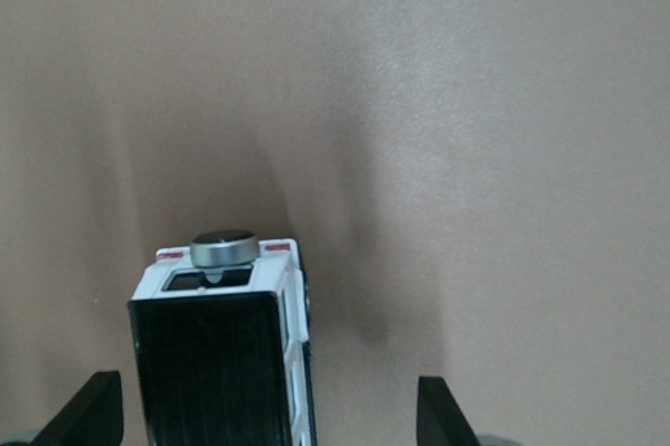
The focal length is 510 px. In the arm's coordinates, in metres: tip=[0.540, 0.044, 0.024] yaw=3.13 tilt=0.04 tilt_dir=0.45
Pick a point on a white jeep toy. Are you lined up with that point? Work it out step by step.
White jeep toy: at (229, 398)
Going straight down, the gripper lands at: (274, 388)
Offset right in the picture ≈ -0.009 m
Offset up in the picture ≈ 0.012 m
Picture right, in the arm's axes = (cos(yaw), sin(yaw)) = (cos(3.13), sin(3.13)) = (-1.000, 0.012)
Picture up, in the arm's axes = (-sin(yaw), cos(yaw)) = (-0.012, -1.000)
Move = offset right · picture right + offset up · picture up = -0.009 · (-1.000, 0.012) + 0.012 · (-0.012, -1.000) = (0.009, -0.012) m
Target = tip + move = (0.540, 0.044) + (0.009, -0.012) = (0.549, 0.032) m
Distance to move = √(0.009² + (-0.012)²) = 0.015 m
Lined up (within 0.02 m)? 0.015 < 0.02, so yes
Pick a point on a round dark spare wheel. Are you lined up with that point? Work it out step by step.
Round dark spare wheel: at (224, 246)
Going straight down, the gripper lands at: (274, 388)
Offset right in the picture ≈ -0.013 m
Offset up in the picture ≈ 0.050 m
Picture right, in the arm's axes = (cos(yaw), sin(yaw)) = (cos(3.13), sin(3.13)) = (-1.000, 0.012)
Picture up, in the arm's axes = (-sin(yaw), cos(yaw)) = (-0.012, -1.000)
Move = offset right · picture right + offset up · picture up = -0.013 · (-1.000, 0.012) + 0.050 · (-0.012, -1.000) = (0.012, -0.050) m
Target = tip + move = (0.540, 0.044) + (0.012, -0.050) = (0.552, -0.006) m
Distance to move = √(0.012² + (-0.050)²) = 0.051 m
Lined up (within 0.02 m)? 0.051 ≥ 0.02, so no
